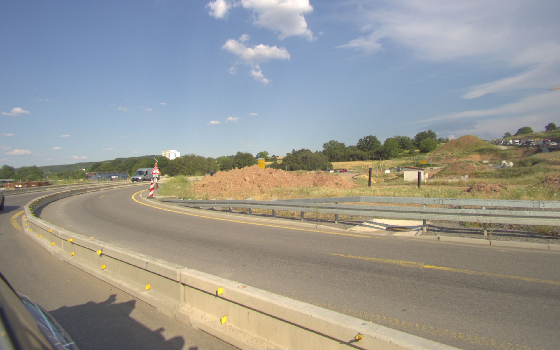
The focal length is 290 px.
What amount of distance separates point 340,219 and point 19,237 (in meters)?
9.93

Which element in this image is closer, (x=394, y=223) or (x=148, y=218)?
(x=394, y=223)

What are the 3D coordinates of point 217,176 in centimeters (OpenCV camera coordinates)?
(-752, 34, 3757)

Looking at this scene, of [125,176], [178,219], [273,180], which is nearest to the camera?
[178,219]

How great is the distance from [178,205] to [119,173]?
1769 inches

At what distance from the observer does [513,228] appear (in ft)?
26.8

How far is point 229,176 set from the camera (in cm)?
3797

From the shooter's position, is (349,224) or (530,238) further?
(349,224)

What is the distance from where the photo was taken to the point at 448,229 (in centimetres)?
818

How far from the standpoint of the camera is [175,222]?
10.5 metres

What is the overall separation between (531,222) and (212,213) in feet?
33.5

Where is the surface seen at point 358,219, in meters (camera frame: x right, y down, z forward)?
(3.22, 1.71, 11.34)

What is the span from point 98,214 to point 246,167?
3018cm

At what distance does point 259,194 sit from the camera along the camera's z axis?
91.3 feet

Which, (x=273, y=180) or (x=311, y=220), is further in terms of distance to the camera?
(x=273, y=180)

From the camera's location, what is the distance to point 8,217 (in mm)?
12310

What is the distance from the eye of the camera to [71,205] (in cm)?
1822

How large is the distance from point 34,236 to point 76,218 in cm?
521

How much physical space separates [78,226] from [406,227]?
1072 centimetres

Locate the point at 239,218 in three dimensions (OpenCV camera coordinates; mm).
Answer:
(-1392, 1662, 11071)

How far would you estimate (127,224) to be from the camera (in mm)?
10306

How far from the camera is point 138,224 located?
33.5 feet

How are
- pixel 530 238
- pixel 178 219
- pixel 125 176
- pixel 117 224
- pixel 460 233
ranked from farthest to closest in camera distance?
pixel 125 176 → pixel 178 219 → pixel 117 224 → pixel 460 233 → pixel 530 238
